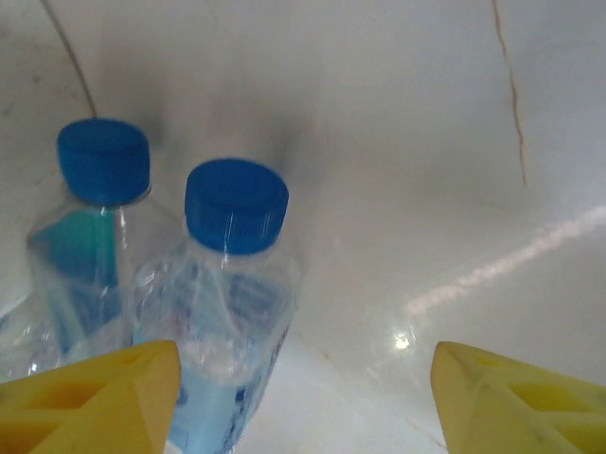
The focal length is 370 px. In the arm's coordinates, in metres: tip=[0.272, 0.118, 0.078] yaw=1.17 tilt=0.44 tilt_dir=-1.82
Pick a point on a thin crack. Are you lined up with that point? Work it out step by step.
Thin crack: pixel (514, 103)
Where the gripper would land: (373, 242)
Gap right in the picture ≈ 0.034 m
Gap up in the picture ≈ 0.055 m
Picture right, in the arm's axes = (cos(yaw), sin(yaw)) = (cos(1.17), sin(1.17)) = (0.390, 0.921)
Picture up, in the arm's axes = (-sin(yaw), cos(yaw)) = (-0.921, 0.390)
Move = gap right × picture right + gap up × picture up = 0.034 × (0.390, 0.921) + 0.055 × (-0.921, 0.390) = (-0.037, 0.053) m
New position = tip + move = (0.272, 0.118) + (-0.037, 0.053) = (0.235, 0.171) m
Distance to move = √((-0.037)² + 0.053²) = 0.065 m
Lined up (within 0.02 m)? 0.065 ≥ 0.02, so no
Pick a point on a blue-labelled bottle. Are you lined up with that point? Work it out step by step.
Blue-labelled bottle: pixel (218, 295)
Where the gripper would land: (373, 242)
Gap right in the picture ≈ -0.039 m
Gap up in the picture ≈ -0.007 m
Picture right, in the arm's axes = (cos(yaw), sin(yaw)) = (cos(1.17), sin(1.17)) = (0.390, 0.921)
Picture up, in the arm's axes = (-sin(yaw), cos(yaw)) = (-0.921, 0.390)
Move = gap right × picture right + gap up × picture up = -0.039 × (0.390, 0.921) + (-0.007) × (-0.921, 0.390) = (-0.009, -0.039) m
New position = tip + move = (0.272, 0.118) + (-0.009, -0.039) = (0.263, 0.079) m
Distance to move = √((-0.009)² + (-0.039)²) = 0.040 m
Lined up (within 0.02 m)? 0.040 ≥ 0.02, so no
